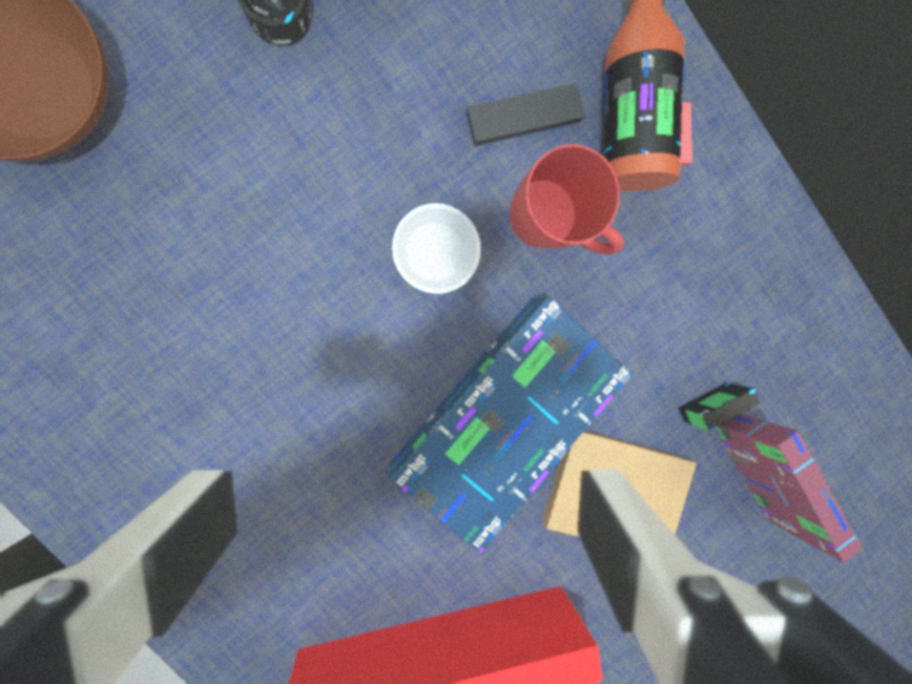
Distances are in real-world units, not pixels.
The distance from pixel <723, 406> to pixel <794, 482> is 3 inches.
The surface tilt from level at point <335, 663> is 90 degrees.
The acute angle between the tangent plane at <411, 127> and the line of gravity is 90 degrees.
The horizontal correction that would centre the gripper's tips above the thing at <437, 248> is 4 inches.
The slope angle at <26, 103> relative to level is 0 degrees.
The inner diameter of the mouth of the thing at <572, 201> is 3 inches.
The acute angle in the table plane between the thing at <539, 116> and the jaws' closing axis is 15 degrees.
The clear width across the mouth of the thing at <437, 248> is 3 inches.
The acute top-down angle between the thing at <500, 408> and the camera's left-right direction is 49 degrees.
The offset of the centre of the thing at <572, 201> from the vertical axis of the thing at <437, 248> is 4 inches.
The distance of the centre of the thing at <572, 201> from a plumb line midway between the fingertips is 8 inches.
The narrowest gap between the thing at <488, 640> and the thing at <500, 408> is 3 inches.
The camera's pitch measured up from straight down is 9 degrees.
